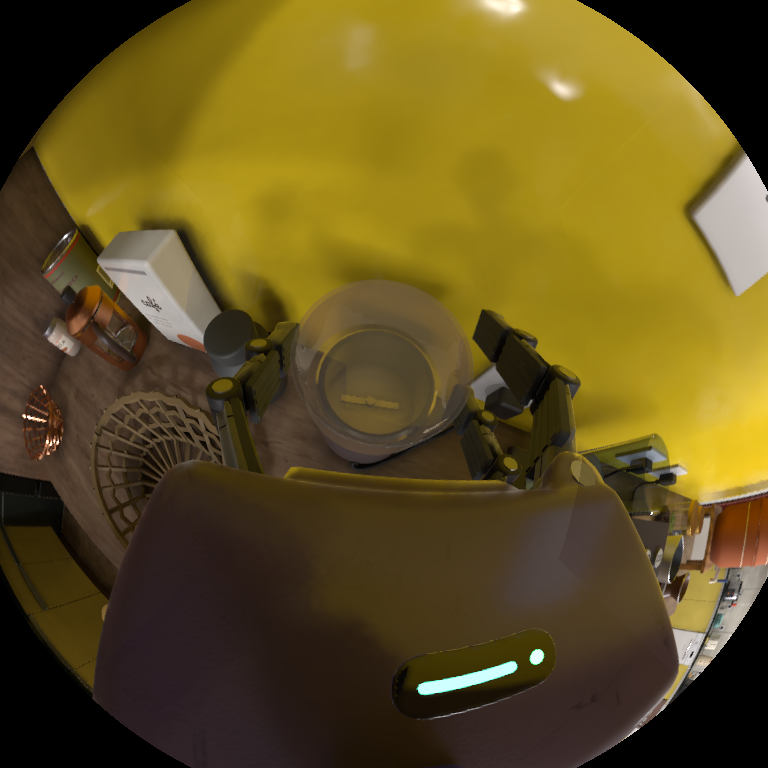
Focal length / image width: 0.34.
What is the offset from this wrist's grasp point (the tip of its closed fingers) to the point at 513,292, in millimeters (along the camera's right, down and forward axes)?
(92, -50, 15)

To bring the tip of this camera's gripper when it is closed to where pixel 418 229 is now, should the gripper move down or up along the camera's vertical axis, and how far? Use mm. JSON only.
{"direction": "up", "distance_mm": 84}

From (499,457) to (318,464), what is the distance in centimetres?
25.2

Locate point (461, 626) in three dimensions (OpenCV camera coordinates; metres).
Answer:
(0.008, 0.025, 0.018)

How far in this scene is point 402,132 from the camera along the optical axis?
0.087 metres

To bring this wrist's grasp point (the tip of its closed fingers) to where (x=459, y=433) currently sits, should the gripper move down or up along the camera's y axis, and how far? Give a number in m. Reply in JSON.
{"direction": "down", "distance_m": 0.046}

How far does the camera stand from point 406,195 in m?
0.124

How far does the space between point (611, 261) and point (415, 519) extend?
17.6 centimetres

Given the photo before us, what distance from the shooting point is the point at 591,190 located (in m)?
0.073

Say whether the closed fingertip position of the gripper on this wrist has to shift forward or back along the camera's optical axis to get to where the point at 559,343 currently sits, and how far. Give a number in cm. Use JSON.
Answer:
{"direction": "forward", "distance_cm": 3.7}

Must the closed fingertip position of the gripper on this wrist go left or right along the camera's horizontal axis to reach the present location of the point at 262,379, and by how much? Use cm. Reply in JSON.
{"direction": "left", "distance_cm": 5.0}

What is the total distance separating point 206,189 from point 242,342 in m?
0.148

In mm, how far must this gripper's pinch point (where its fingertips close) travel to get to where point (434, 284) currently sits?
81

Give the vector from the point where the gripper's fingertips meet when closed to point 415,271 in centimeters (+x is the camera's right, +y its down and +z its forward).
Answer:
(2.3, -6.9, 3.3)

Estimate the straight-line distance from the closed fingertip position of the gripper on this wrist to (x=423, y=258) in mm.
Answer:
80

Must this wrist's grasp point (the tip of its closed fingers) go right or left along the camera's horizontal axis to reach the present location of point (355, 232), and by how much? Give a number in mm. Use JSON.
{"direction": "left", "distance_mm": 20}

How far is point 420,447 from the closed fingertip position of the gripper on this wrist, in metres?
0.226

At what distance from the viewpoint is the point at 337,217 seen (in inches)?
5.99

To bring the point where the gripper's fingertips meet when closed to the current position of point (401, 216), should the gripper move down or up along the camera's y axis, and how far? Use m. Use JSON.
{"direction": "up", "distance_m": 0.090}

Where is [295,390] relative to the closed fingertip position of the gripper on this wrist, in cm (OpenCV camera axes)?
(-12.2, 2.4, 19.6)
